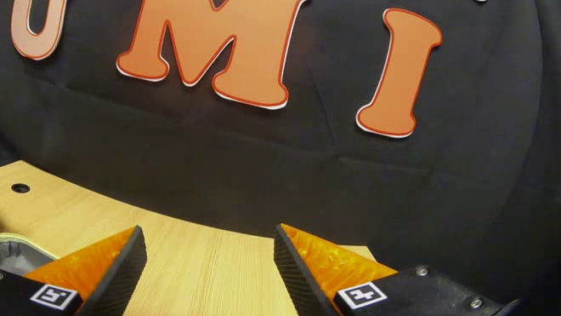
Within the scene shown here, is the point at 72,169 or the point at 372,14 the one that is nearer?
the point at 372,14

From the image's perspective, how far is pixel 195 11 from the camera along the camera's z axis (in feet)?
1.456

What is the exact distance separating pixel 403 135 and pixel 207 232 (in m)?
0.536

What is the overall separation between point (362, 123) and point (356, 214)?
26.7cm

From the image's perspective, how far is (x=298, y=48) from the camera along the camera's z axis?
49.4 cm

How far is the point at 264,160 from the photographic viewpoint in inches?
23.34

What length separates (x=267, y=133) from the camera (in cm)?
56.5

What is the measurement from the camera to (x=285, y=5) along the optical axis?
1.495 feet

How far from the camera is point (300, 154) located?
59.1cm

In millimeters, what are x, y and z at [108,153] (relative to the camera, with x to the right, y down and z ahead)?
(-409, 2, 566)

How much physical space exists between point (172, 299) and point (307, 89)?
52.5cm

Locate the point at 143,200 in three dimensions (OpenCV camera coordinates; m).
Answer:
(-0.340, 0.136, 0.632)

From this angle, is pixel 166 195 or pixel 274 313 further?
pixel 166 195

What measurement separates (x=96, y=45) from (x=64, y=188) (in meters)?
0.448

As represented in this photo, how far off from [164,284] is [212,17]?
60.2 cm

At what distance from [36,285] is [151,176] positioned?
582 mm

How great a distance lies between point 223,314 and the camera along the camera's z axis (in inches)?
16.83

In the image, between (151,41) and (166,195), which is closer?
(151,41)

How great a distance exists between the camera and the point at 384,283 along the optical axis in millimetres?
90

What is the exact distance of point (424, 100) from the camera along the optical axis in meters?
0.559

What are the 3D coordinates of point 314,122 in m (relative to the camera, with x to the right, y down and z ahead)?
(0.073, -0.081, 0.561)
